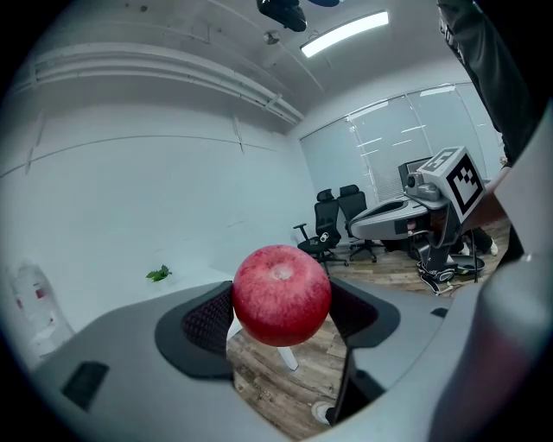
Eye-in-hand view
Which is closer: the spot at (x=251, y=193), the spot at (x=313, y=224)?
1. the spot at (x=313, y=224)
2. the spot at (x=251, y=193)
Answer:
2. the spot at (x=251, y=193)
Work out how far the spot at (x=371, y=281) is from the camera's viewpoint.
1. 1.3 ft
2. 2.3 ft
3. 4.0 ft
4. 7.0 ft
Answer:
3. 4.0 ft
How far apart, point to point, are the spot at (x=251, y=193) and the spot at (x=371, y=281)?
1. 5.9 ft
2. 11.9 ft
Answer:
1. 5.9 ft
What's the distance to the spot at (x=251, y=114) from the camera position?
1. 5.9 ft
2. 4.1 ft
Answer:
1. 5.9 ft
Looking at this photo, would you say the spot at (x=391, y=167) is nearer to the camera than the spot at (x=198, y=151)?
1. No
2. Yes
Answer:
1. No
